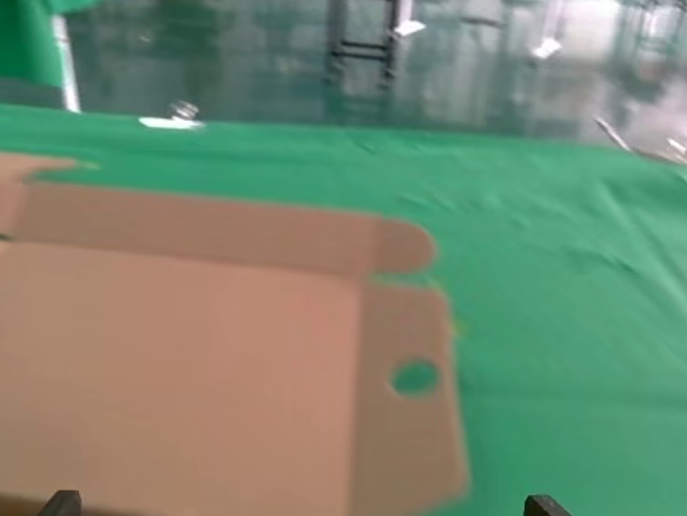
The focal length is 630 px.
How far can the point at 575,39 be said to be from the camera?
3.717 meters

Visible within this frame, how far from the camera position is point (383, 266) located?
0.394 metres

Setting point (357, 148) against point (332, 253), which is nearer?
point (332, 253)

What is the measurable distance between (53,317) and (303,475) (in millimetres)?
164

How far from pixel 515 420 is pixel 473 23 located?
396.4 centimetres

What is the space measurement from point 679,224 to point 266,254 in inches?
15.82

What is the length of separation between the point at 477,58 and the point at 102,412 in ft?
11.134

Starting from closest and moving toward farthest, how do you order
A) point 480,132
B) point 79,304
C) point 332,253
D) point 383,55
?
point 79,304 → point 332,253 → point 480,132 → point 383,55

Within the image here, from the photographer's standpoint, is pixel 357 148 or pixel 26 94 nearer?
pixel 357 148

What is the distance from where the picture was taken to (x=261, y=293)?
366mm

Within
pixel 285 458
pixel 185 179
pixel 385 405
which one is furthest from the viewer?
pixel 185 179

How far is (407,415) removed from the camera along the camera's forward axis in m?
0.307

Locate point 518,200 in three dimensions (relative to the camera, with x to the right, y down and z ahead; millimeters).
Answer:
(165, -55, 614)

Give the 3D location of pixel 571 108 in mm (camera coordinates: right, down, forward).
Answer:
(987, -652, 2832)

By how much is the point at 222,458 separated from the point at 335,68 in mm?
2950

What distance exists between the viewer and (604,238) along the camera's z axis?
56.1 centimetres

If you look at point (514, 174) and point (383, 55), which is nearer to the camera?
point (514, 174)

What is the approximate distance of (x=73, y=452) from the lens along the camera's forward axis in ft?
0.878

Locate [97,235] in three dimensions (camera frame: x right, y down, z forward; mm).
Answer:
(-157, -14, 390)

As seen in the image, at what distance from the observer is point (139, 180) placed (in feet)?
1.994

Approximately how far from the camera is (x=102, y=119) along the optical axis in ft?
2.433

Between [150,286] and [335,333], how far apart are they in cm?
11.2

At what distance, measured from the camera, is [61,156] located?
0.649 metres
